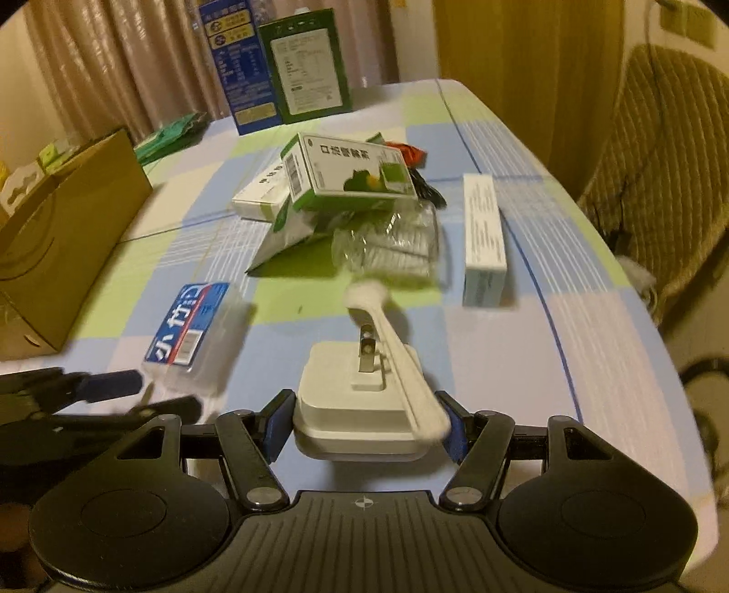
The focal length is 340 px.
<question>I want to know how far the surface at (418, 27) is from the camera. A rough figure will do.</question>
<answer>~0.63 meters</answer>
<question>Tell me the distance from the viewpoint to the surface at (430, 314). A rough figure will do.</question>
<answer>~0.23 meters</answer>
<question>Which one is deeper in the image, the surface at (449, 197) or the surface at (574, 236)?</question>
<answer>the surface at (449, 197)</answer>
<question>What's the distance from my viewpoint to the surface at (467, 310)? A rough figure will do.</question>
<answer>~0.23 meters</answer>
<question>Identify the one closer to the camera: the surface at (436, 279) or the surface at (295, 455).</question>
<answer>the surface at (295, 455)</answer>
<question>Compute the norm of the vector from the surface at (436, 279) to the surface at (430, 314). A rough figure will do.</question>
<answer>~0.03 meters</answer>
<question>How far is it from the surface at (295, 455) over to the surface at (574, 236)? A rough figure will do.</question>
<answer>~0.29 meters</answer>
